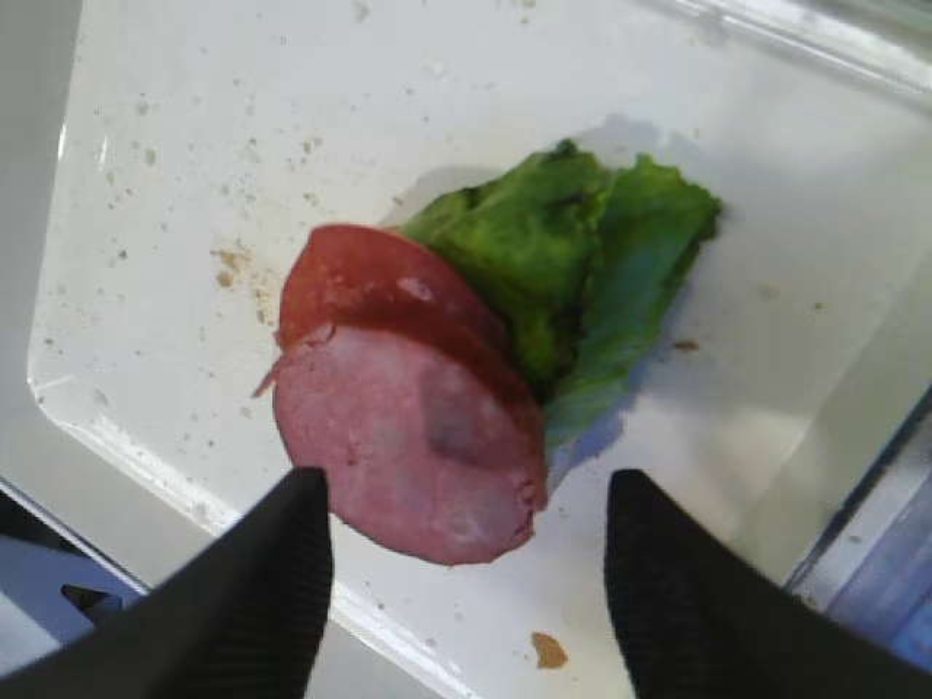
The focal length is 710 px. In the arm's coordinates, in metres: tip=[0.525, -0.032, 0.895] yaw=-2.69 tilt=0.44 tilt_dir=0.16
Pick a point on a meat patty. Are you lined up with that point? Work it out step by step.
Meat patty: pixel (351, 265)
Where the gripper would land: (517, 468)
Error right in the picture ≈ -0.042 m
Error up in the picture ≈ 0.036 m
Picture right, in the arm's axes = (cos(yaw), sin(yaw)) = (cos(-2.69), sin(-2.69)) = (-0.900, -0.436)
Picture up, in the arm's axes = (-sin(yaw), cos(yaw)) = (0.436, -0.900)
Move = error right * picture right + error up * picture up = -0.042 * (-0.900, -0.436) + 0.036 * (0.436, -0.900) = (0.053, -0.014) m
Target = tip + move = (0.525, -0.032) + (0.053, -0.014) = (0.578, -0.046) m
Length of the move = sqrt(0.053^2 + (-0.014)^2) = 0.055 m
Lined up (within 0.02 m)? 0.055 >= 0.02, so no
